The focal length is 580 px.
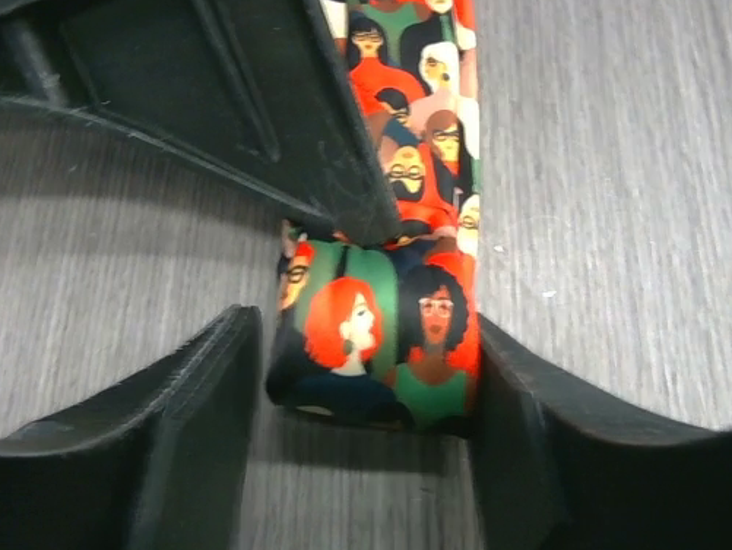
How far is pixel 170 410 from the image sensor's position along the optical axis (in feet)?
0.276

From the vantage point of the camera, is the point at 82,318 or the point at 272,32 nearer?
the point at 272,32

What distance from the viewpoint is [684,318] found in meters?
0.157

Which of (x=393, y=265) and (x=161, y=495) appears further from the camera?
(x=393, y=265)

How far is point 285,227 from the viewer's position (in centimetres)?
14.3

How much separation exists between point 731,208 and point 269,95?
0.137 m

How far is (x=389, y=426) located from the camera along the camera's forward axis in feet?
0.424

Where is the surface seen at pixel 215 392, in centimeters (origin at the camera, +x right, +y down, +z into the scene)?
(-2.7, 2.1, 10.5)

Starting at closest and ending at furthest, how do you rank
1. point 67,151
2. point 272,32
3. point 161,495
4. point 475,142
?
point 161,495, point 272,32, point 475,142, point 67,151

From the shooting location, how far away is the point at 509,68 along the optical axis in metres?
0.181

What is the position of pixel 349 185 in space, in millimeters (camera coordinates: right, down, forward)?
(-4, -21, 133)

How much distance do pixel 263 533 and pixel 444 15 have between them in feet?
0.450

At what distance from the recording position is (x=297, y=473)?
14.5 cm

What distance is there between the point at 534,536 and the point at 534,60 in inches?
5.83

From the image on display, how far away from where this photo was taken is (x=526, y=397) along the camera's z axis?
3.47 inches

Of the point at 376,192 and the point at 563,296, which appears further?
the point at 563,296

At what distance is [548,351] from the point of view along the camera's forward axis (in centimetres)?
15.4

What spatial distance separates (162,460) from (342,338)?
50mm

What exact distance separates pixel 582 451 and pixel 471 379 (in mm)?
56

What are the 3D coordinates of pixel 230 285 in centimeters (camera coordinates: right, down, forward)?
(-3.8, 0.3, 15.9)

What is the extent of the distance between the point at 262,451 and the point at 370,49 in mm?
106

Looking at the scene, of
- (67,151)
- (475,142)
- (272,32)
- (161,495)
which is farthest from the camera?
(67,151)

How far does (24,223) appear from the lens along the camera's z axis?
0.165 metres
